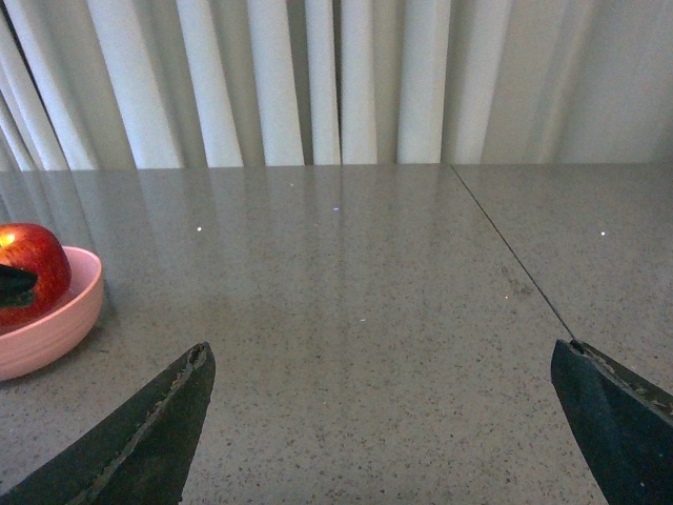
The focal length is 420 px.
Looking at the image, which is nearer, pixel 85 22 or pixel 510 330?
pixel 510 330

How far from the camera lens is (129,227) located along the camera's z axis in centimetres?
52.7

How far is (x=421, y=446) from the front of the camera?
25.3 centimetres

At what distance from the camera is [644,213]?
1.778 feet

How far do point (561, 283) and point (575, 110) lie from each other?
45.9cm

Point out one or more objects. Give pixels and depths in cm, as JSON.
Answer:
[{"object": "apple", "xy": [37, 263], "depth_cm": 30.6}, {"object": "bowl", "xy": [58, 317], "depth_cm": 27.9}]

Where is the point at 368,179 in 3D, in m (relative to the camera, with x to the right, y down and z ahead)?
(0.049, -0.123, 0.657)

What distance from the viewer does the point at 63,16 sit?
630mm

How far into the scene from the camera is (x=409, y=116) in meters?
0.700

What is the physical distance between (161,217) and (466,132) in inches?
19.85

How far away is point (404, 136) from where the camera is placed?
0.721 metres

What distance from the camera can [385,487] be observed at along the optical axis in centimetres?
23.2

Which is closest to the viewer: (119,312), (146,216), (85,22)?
(119,312)

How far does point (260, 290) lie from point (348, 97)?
411 mm

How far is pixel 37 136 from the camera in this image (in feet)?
2.273

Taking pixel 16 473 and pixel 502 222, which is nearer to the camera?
pixel 16 473

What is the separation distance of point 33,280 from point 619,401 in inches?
12.61

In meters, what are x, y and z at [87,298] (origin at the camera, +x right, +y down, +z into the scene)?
(-0.182, 0.030, 0.303)
